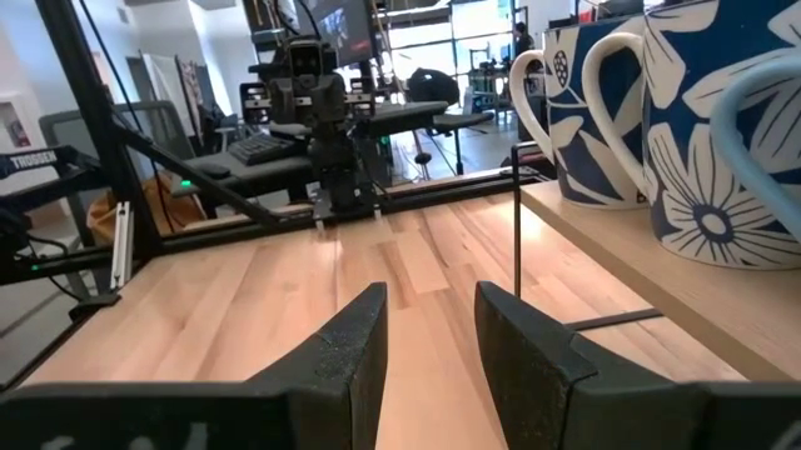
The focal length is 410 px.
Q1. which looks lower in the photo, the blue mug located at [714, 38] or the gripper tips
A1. the gripper tips

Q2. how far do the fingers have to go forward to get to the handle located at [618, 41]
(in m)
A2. 0.12

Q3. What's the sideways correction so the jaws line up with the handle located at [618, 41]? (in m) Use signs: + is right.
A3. +0.10

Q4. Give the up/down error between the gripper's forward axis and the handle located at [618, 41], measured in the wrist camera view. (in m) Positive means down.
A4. -0.07

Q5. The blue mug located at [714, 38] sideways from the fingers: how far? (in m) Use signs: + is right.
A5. +0.10

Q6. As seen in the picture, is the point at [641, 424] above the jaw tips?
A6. no

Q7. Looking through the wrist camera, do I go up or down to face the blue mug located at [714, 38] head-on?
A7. up

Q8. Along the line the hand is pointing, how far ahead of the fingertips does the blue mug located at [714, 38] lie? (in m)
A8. 0.06

